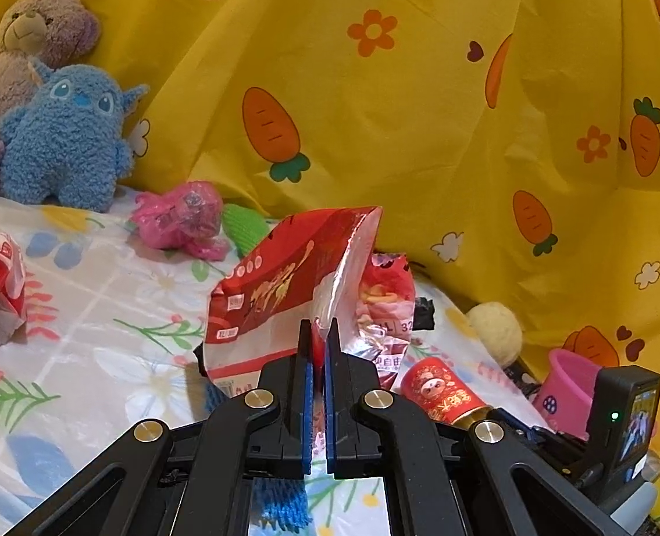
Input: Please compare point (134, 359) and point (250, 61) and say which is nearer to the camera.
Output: point (134, 359)
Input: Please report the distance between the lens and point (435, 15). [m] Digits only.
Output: 0.407
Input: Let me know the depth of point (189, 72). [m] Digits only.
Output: 0.381
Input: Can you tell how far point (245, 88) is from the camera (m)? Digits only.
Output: 0.473
